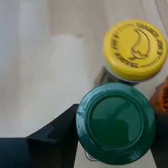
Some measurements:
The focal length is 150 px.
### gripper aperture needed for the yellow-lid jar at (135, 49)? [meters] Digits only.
0.047

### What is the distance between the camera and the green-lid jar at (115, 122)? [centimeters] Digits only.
8.0

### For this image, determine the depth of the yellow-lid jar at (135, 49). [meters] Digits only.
0.110

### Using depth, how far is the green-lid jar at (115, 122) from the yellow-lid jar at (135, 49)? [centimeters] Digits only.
5.8

